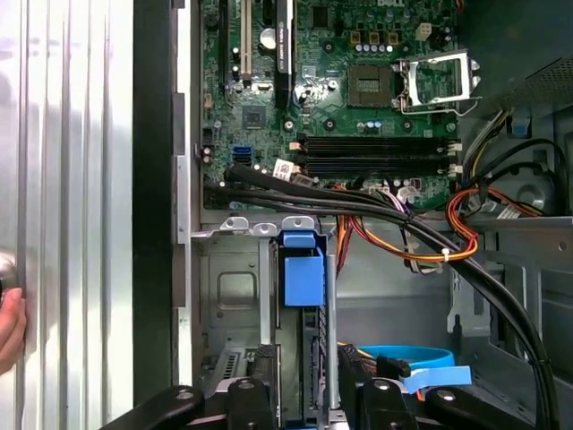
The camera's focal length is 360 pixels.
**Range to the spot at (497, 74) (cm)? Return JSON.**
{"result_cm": 29.5}

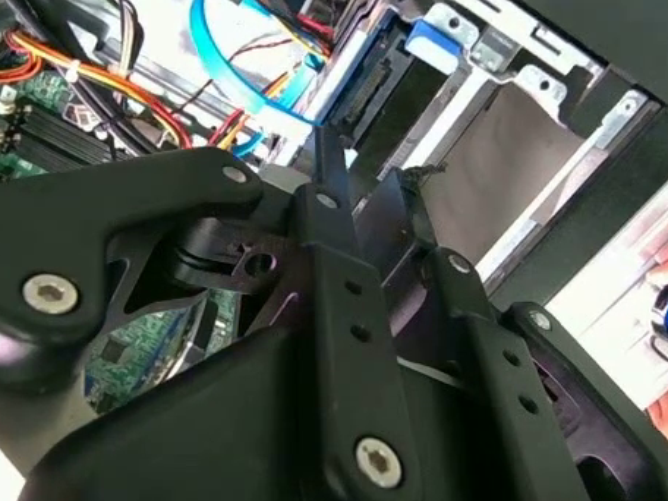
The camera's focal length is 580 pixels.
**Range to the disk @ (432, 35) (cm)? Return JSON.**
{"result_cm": 17.4}

